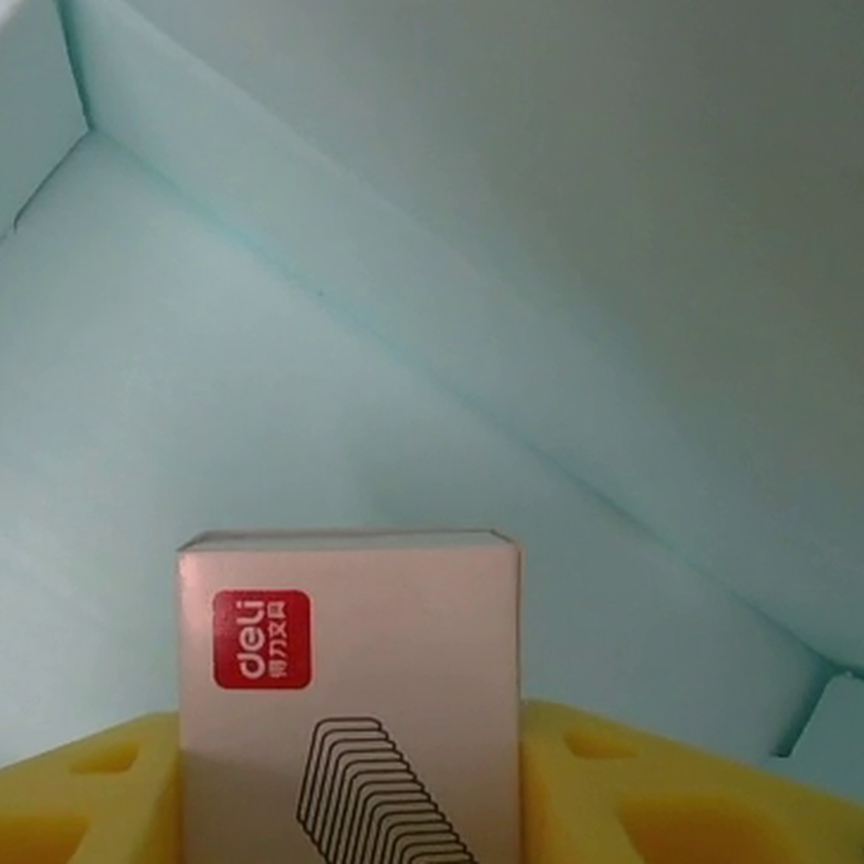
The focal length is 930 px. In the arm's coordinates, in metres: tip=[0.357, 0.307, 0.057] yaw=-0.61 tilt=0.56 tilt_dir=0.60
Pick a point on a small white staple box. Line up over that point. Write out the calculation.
Small white staple box: pixel (344, 732)
Going straight down, the gripper lands at: (352, 751)
Offset right in the image ≈ -0.004 m
Offset up in the image ≈ 0.006 m
Image right, in the arm's axes = (cos(yaw), sin(yaw)) = (cos(-0.61), sin(-0.61)) = (0.820, -0.573)
Image up, in the arm's axes = (-sin(yaw), cos(yaw)) = (0.573, 0.820)
Move = offset right × image right + offset up × image up = -0.004 × (0.820, -0.573) + 0.006 × (0.573, 0.820) = (0.000, 0.007) m
New position = tip + move = (0.357, 0.307) + (0.000, 0.007) = (0.357, 0.314) m
Distance to move = √(0.000² + 0.007²) = 0.007 m
Lined up before moving (within 0.02 m)? 0.007 < 0.02, so yes
